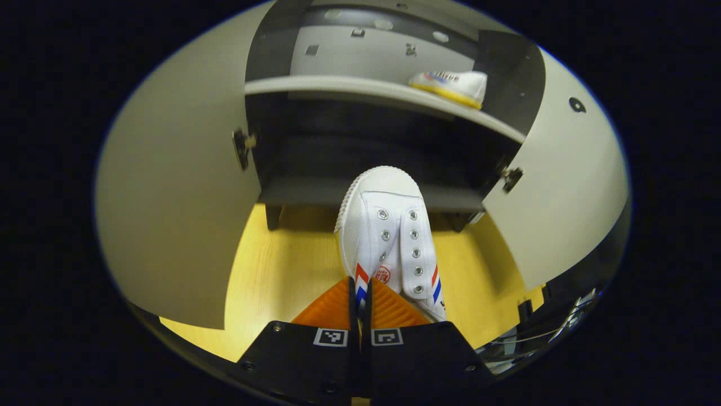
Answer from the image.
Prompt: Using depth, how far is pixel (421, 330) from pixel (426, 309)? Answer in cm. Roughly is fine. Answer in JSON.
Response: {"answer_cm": 7}

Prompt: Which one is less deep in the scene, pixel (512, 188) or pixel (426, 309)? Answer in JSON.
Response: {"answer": "pixel (426, 309)"}

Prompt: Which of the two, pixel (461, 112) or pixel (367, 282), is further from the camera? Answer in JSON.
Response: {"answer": "pixel (461, 112)"}

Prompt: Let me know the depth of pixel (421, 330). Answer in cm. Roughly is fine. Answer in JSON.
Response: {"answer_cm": 6}

